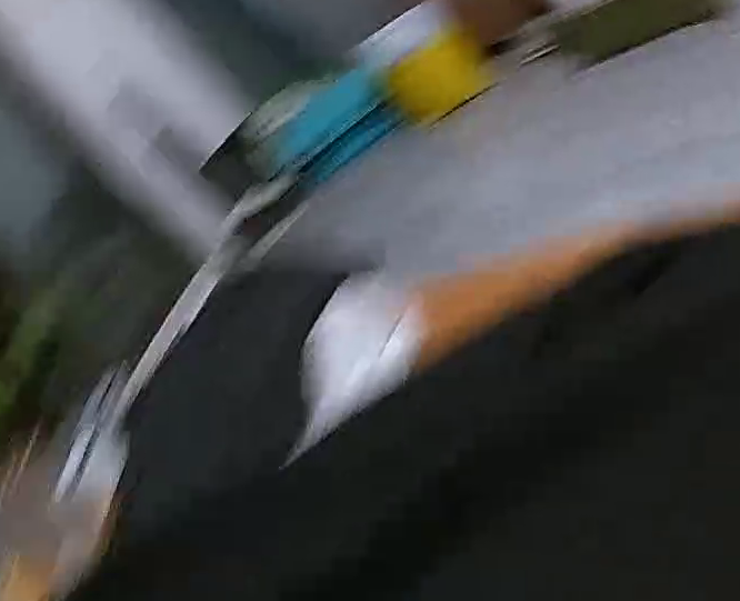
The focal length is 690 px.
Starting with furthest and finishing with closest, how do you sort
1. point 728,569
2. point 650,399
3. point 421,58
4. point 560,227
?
point 421,58, point 560,227, point 650,399, point 728,569

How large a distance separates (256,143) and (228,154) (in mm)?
122

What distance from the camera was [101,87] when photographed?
2374mm

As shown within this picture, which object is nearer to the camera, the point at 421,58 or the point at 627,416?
the point at 627,416

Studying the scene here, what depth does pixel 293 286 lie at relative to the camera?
1.717 feet

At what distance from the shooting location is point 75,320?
7.677ft

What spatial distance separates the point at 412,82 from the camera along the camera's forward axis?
212.6 cm

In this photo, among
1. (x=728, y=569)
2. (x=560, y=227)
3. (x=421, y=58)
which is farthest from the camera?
(x=421, y=58)

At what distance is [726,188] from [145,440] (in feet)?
3.222

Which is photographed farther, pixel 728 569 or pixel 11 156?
pixel 11 156

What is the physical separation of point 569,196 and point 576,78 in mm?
620

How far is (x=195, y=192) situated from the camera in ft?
8.511

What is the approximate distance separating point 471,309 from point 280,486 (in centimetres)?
16.7

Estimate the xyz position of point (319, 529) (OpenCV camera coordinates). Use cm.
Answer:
(-2.7, 10.7, 31.6)

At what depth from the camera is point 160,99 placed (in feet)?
8.283

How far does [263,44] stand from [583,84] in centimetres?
149.8

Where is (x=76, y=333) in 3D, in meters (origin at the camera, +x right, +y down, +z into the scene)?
(-1.083, 0.065, 2.342)

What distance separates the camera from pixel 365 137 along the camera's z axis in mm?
2444

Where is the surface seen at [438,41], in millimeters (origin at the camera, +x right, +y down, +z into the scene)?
(170, -834, 2083)

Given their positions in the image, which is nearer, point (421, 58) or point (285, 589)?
point (285, 589)

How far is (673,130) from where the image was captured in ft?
4.186

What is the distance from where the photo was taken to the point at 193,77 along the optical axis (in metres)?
2.611

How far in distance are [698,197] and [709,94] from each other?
1.261 ft
